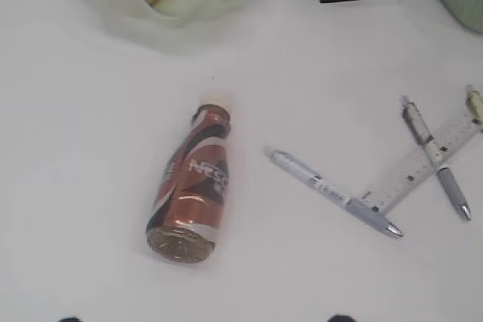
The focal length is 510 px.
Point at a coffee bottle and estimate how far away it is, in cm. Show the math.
Location: (192, 184)
Opposite edges: (164, 173), (226, 193)
Span in the image = √((226 − 164)² + (193 − 173)²) = 65 px
Physical span ≈ 5.5 cm
Distance from the camera = focal length × physical span / span in the image = 510 × 5.5 / 65 = 43.2 cm
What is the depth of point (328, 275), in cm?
45.0
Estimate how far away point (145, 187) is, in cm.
47.7
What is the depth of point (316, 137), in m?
0.520
